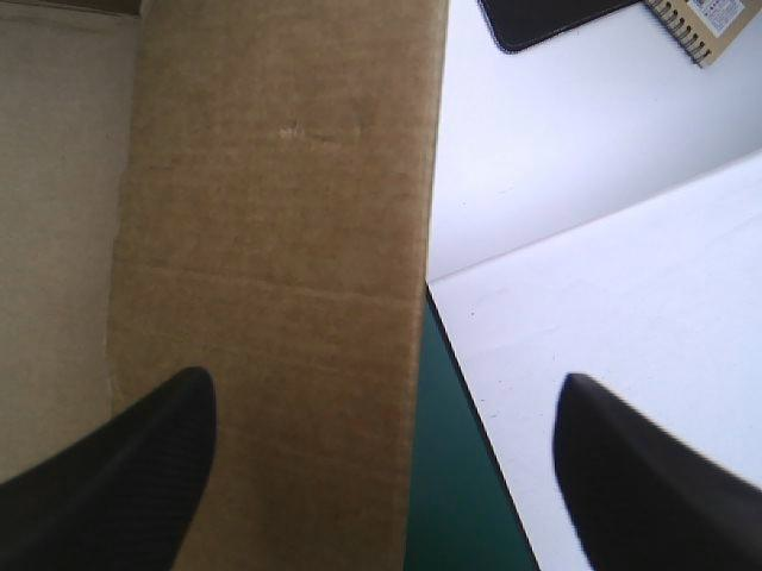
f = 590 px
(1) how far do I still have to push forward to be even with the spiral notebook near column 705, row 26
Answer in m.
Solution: 0.326 m.
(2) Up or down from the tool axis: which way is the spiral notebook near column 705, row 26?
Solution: Up.
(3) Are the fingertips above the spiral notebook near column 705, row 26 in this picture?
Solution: No.
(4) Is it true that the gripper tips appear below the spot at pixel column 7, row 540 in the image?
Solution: No.
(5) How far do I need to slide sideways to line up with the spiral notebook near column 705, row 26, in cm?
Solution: Right by 21.6 cm.
